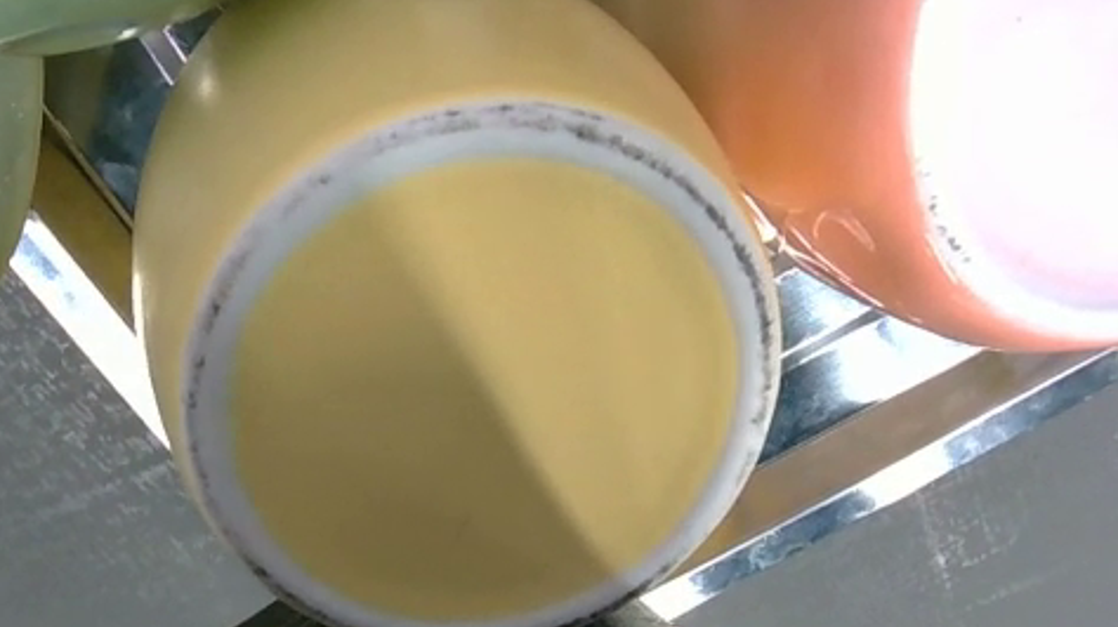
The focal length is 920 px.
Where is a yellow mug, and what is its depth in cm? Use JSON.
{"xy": [456, 307], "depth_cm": 7.8}
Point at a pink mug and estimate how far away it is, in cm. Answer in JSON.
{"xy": [939, 60], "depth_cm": 8.8}
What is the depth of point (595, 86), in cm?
7.6
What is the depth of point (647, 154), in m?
0.076
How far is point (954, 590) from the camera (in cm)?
25.2
